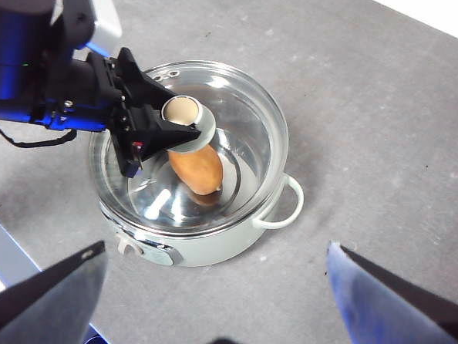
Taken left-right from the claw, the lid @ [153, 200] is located 0.094 m to the left.
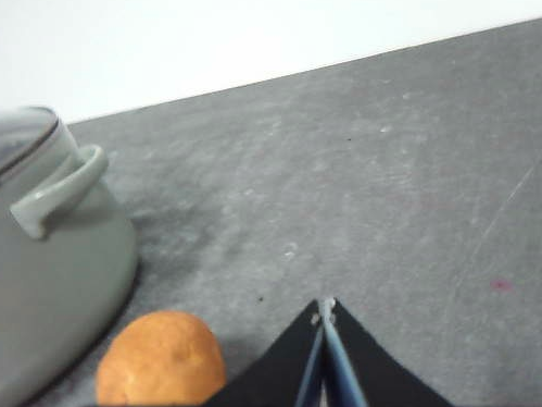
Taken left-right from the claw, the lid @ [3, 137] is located 0.266 m to the left.
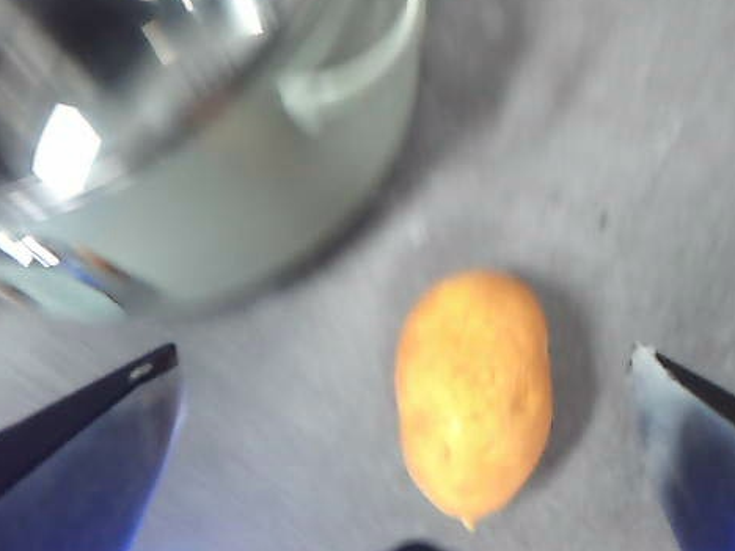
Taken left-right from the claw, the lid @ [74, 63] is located 0.179 m to the left.
